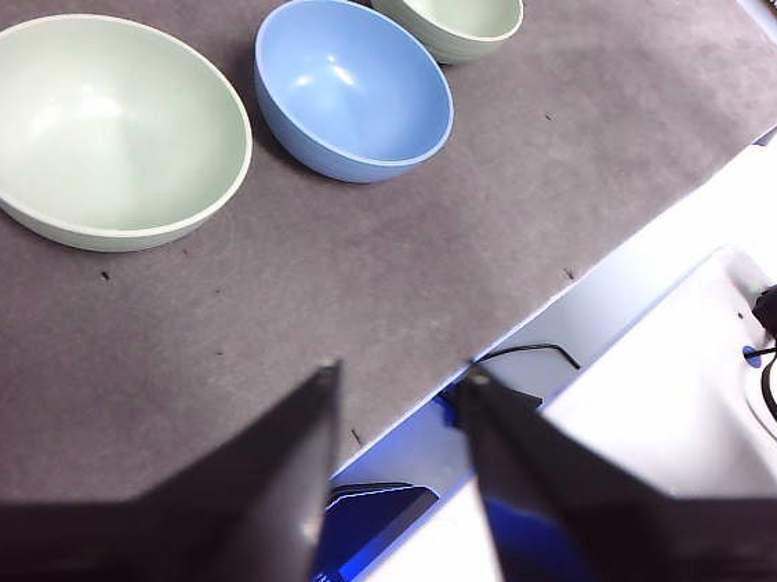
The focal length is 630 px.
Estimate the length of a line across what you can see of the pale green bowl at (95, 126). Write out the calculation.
True size ≈ 13.8 cm
Opposite edges: (2, 31), (197, 226)
Size in the image = √((197 - 2)² + (226 - 31)²) = 276 px
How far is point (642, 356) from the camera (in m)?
0.469
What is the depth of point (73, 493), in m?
0.279
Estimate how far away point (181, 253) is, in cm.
35.5
